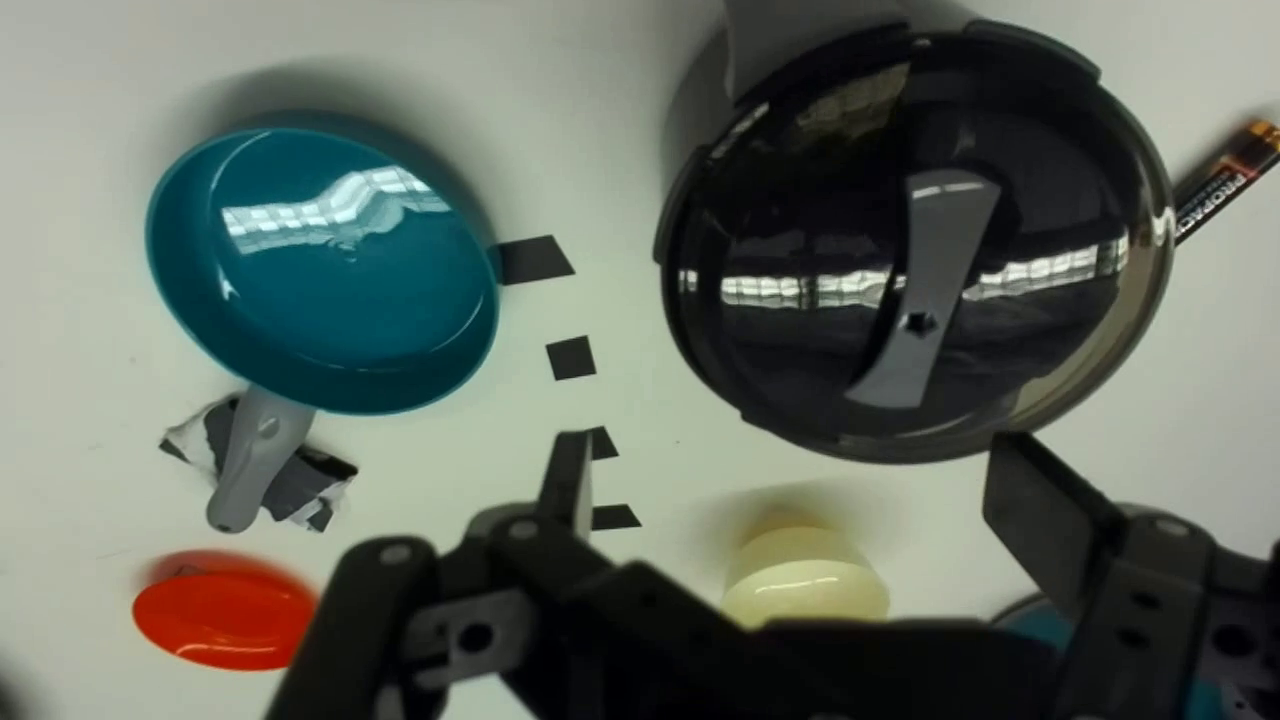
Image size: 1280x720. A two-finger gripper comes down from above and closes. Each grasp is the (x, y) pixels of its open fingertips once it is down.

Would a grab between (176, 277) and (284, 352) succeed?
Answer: No

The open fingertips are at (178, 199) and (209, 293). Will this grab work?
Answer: No

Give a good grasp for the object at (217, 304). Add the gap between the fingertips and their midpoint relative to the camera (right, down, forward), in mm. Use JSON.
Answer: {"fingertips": [[152, 290], [259, 269]], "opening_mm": 43, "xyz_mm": [-158, -29, 266]}

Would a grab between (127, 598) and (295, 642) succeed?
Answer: Yes

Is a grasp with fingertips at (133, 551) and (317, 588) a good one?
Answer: No

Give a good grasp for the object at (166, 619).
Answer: [[128, 590], [299, 634]]

